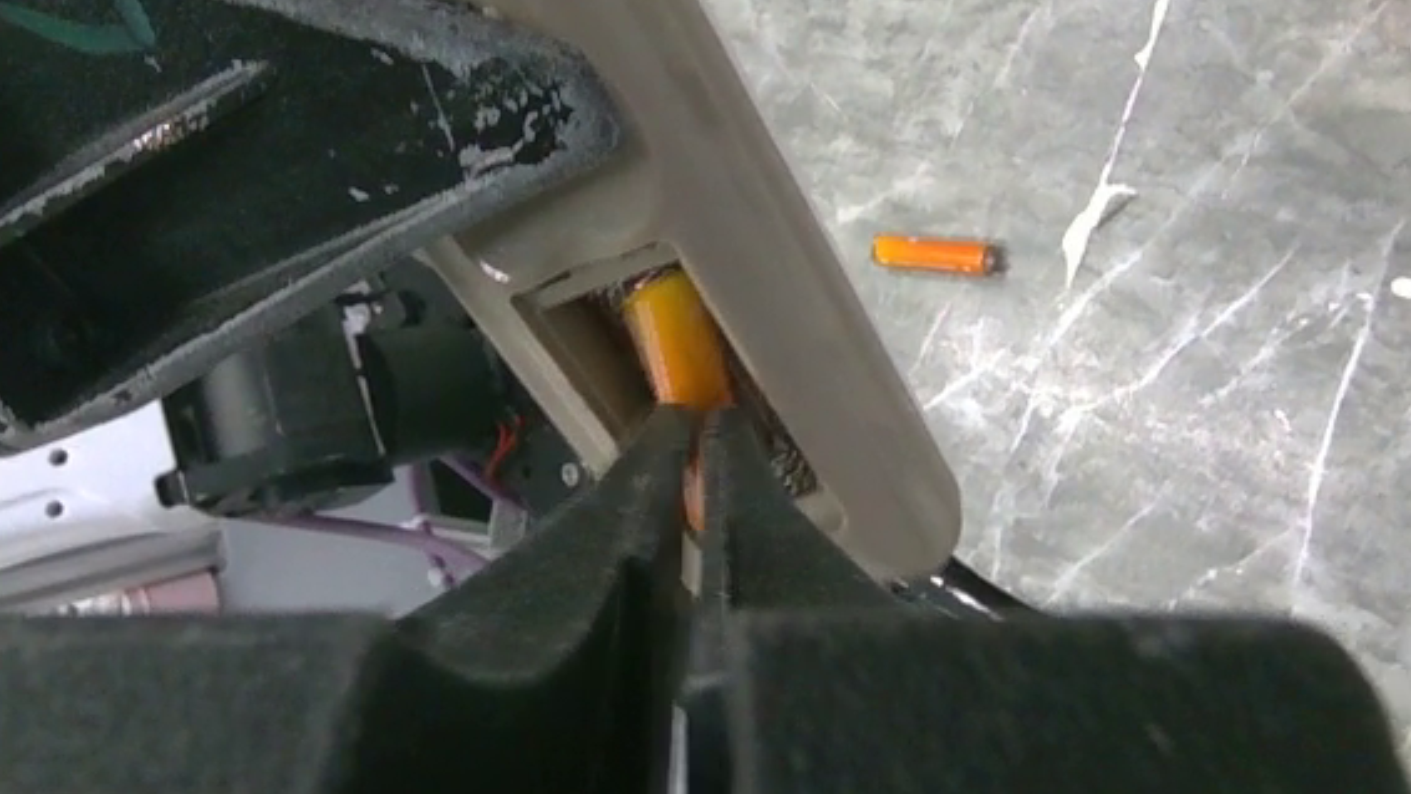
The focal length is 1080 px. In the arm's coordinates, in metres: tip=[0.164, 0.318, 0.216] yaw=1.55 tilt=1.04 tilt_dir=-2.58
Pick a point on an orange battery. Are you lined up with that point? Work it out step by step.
Orange battery: pixel (949, 255)
Going straight down, the gripper lands at: (1228, 317)
Offset right in the image ≈ -0.083 m
Offset up in the image ≈ 0.015 m
Image right, in the arm's axes = (cos(yaw), sin(yaw)) = (cos(1.55), sin(1.55)) = (0.021, 1.000)
Image up, in the arm's axes = (-sin(yaw), cos(yaw)) = (-1.000, 0.021)
Move = offset right × image right + offset up × image up = -0.083 × (0.021, 1.000) + 0.015 × (-1.000, 0.021) = (-0.017, -0.083) m
Target = tip + move = (0.164, 0.318) + (-0.017, -0.083) = (0.147, 0.235) m
Distance to move = √((-0.017)² + (-0.083)²) = 0.085 m
Lined up (within 0.02 m)? 0.085 ≥ 0.02, so no
